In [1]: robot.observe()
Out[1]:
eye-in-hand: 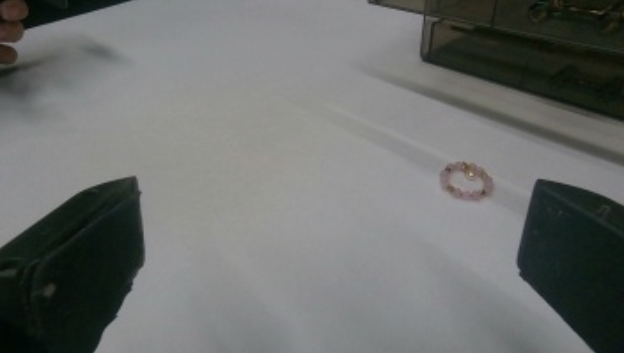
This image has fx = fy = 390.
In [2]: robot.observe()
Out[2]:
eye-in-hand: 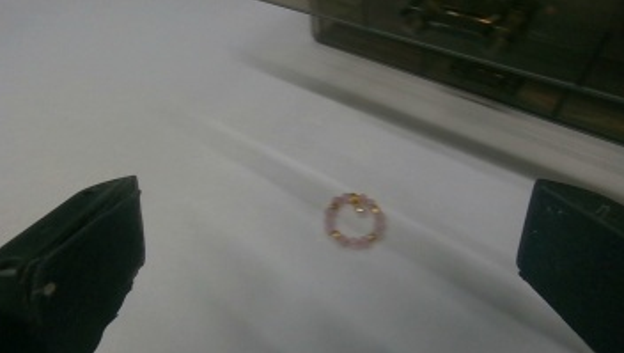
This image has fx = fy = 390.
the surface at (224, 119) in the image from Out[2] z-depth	22 centimeters.
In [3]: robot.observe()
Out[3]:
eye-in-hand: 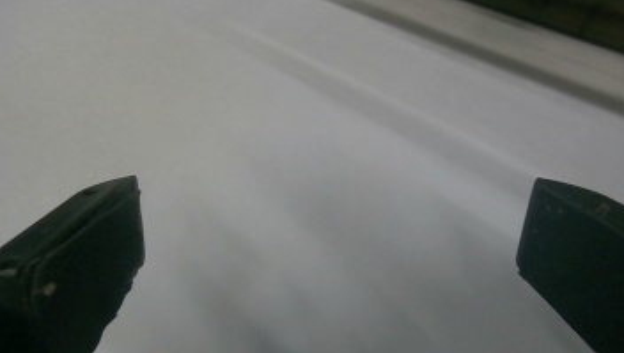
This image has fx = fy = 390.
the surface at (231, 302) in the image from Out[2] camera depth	15 centimeters.
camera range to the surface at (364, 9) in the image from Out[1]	43 centimeters.
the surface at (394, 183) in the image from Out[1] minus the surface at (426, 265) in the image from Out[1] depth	4 centimeters.
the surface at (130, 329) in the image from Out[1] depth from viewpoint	15 centimeters.
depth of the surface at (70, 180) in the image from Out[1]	23 centimeters.
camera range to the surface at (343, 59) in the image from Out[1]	33 centimeters.
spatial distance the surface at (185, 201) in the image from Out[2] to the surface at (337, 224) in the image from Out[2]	7 centimeters.
